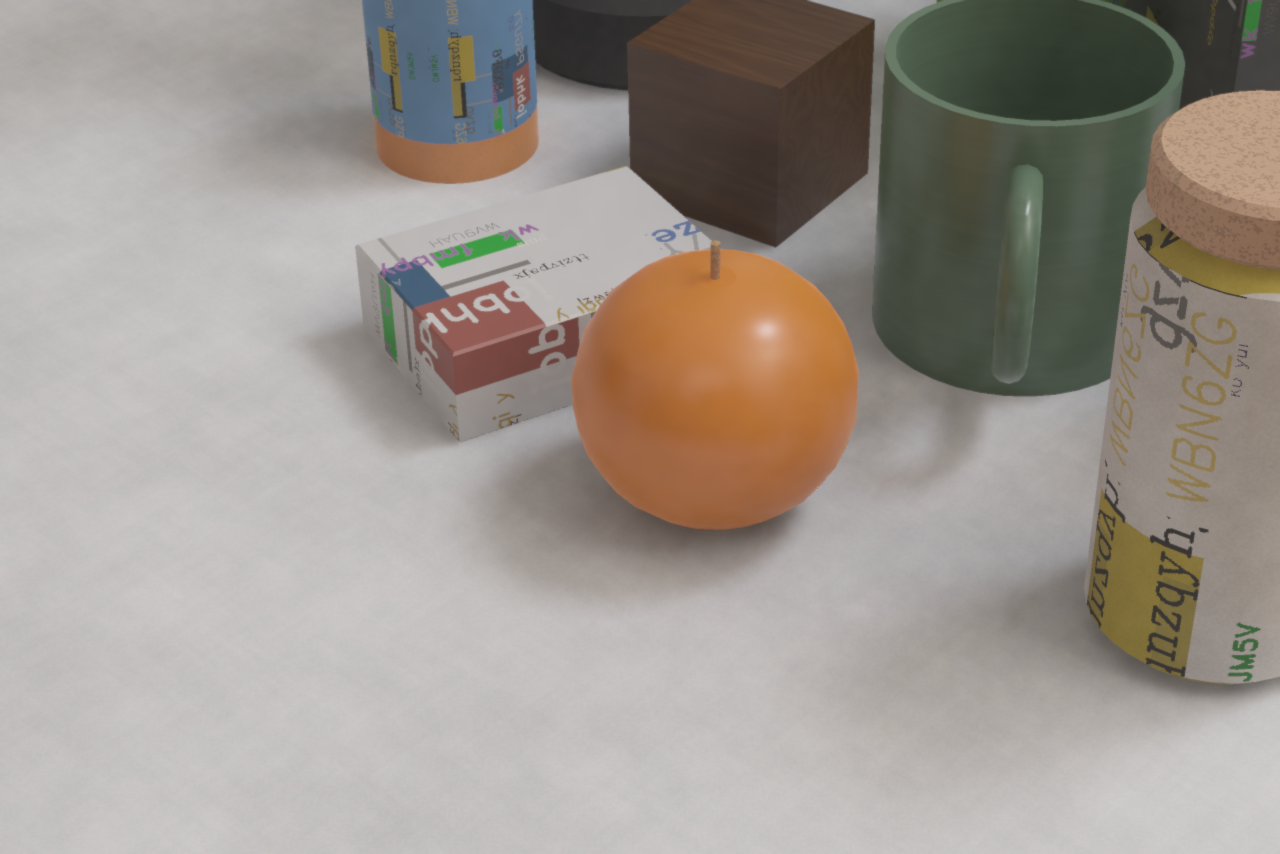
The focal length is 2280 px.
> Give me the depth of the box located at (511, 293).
647 millimeters
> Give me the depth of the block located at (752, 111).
700 millimeters
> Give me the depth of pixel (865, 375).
665 millimeters
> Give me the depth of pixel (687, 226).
675 millimeters
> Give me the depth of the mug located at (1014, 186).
600 millimeters
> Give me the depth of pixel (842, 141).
735 millimeters
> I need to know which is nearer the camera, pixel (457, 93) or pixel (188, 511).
Pixel (188, 511)
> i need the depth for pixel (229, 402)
659 millimeters
